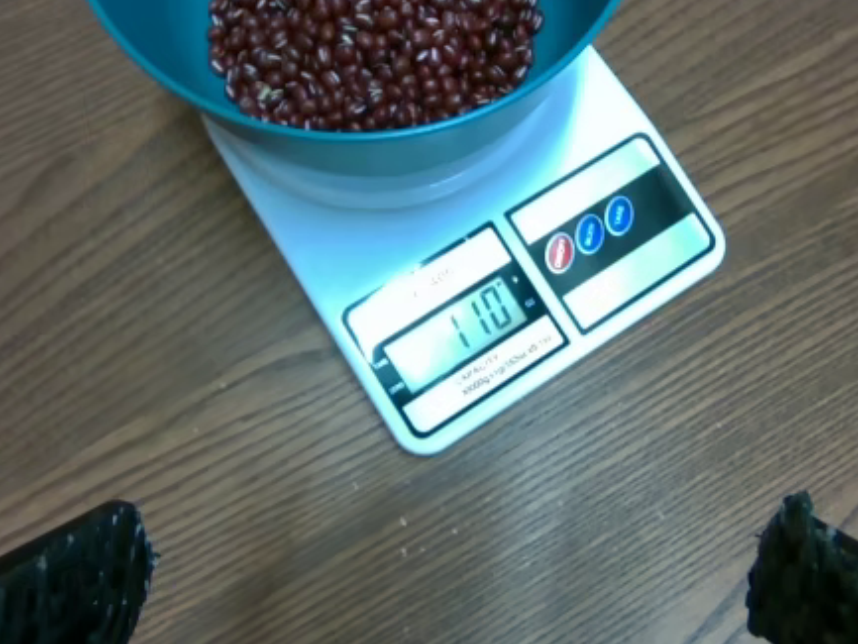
1. Still short of the scale located at [621, 294] after the jaws advance 40 centimetres straight ahead?
a) No
b) Yes
a
2. Please say if the scale located at [621, 294] is on the left or right of the tool.
a) left
b) right
b
3. The gripper should point straight at the bowl located at [581, 44]. How far must it move in each in-plane direction?
a) left 3 centimetres, down 6 centimetres
b) right 3 centimetres, down 6 centimetres
c) right 3 centimetres, up 6 centimetres
d) left 3 centimetres, up 6 centimetres
c
4. What is the remaining forward travel for the fingers to reach the bowl located at [581, 44]?
a) 7 centimetres
b) 11 centimetres
b
